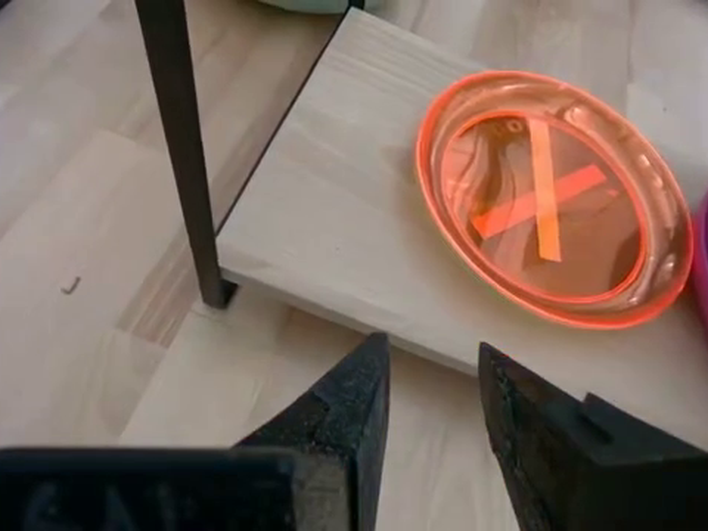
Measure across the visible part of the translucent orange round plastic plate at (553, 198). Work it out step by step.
Real size ≈ 15.2 cm
Edges: (447, 92), (663, 308)
Apparent size = sqrt((663 - 447)^2 + (308 - 92)^2) = 305 px
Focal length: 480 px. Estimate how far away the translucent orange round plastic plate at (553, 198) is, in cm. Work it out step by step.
Distance from the camera = focal length * real size / apparent size = 480 * 15.2 / 305 = 23.9 cm
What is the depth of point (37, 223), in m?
0.233
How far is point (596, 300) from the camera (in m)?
0.232
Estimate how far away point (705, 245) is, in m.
0.237
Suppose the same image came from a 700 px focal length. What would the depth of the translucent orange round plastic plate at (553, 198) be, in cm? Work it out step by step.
Distance from the camera = focal length * real size / apparent size = 700 * 15.2 / 305 = 34.9 cm
